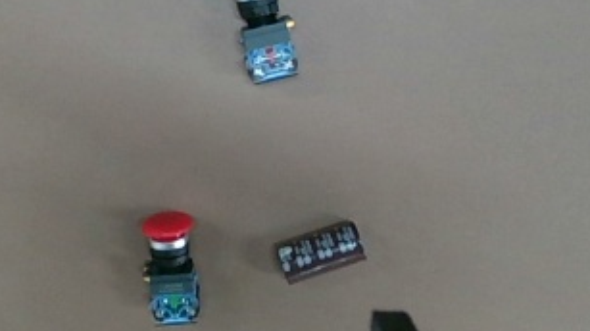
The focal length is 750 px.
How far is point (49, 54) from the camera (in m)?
0.560
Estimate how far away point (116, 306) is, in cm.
57.9
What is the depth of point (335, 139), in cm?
56.2
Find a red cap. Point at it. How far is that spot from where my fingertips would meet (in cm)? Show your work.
Where the fingertips would meet: at (159, 329), depth ≈ 16.4 cm
Red cap: at (172, 224), depth ≈ 54.8 cm
Forward = object depth − fingertip depth = 54.8 − 16.4 = 38.4 cm
Right of the fingertips ≈ -1.6 cm
Down from the fingertips ≈ 6.2 cm
Total distance = √(forward² + right² + down²) = √(38.4² + (-1.6)² + 6.2²) = 38.9 cm
